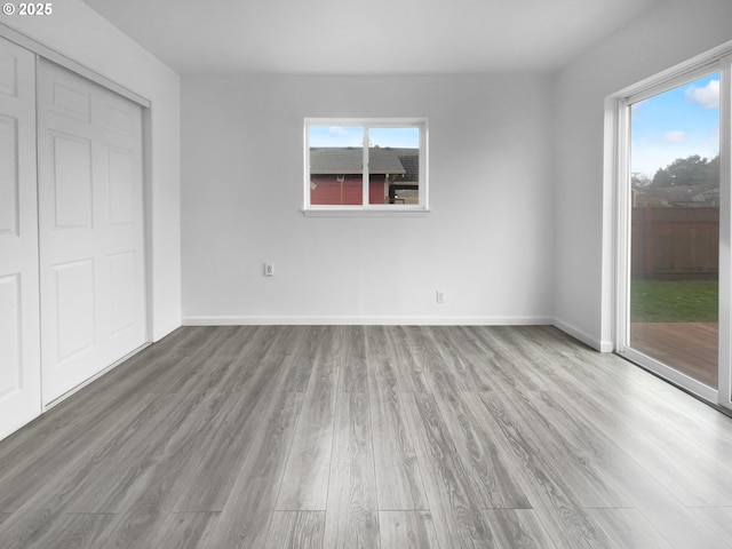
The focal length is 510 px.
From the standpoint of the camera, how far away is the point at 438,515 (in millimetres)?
1817

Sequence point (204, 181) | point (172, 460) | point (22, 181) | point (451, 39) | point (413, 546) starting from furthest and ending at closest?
point (204, 181) → point (451, 39) → point (22, 181) → point (172, 460) → point (413, 546)

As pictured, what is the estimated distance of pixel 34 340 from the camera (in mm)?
2787

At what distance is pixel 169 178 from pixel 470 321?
3.29m

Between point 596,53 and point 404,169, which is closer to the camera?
point 596,53

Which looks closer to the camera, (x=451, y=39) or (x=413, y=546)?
(x=413, y=546)

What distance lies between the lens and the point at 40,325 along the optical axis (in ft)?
9.33

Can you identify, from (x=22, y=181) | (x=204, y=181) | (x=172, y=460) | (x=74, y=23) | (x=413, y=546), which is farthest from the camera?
(x=204, y=181)

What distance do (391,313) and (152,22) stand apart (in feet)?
10.8

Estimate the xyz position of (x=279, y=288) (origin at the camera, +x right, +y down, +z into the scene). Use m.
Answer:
(-0.89, 0.15, 5.21)

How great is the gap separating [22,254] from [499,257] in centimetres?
408

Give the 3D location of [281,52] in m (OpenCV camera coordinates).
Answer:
(-0.73, -1.92, 4.38)

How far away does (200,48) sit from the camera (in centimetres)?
428

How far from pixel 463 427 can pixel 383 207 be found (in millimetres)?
3016

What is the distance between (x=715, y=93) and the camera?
304cm

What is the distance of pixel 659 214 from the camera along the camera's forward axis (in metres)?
3.57

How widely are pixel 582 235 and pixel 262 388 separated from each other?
3100mm

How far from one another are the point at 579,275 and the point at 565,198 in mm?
798

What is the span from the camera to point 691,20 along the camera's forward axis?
302 centimetres

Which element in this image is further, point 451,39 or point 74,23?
point 451,39

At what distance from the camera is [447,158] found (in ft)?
16.9

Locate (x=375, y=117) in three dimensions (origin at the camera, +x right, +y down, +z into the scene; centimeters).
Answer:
(10, -159, 514)

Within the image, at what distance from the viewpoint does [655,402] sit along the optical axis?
118 inches
